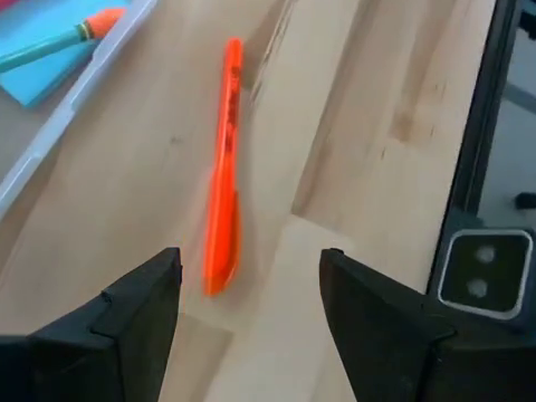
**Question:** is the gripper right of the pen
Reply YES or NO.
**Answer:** YES

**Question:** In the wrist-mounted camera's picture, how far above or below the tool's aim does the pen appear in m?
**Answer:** Up: 0.009 m

